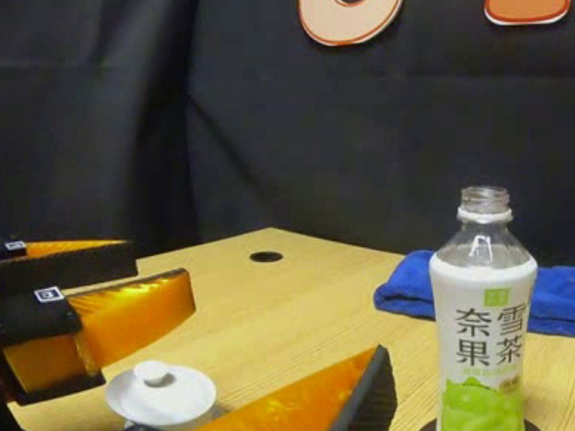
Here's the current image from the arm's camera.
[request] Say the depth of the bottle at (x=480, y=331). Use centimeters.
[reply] The camera is 21.3 cm from the bottle at (x=480, y=331).
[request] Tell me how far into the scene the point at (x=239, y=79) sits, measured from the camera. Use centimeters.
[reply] It's roughly 90.0 cm from the lens.
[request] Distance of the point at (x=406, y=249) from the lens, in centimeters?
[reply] 69.4 cm from the camera.
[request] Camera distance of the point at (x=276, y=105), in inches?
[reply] Around 32.6 in.
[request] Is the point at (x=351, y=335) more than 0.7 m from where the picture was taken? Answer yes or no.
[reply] No
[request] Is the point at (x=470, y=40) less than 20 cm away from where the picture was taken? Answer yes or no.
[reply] No
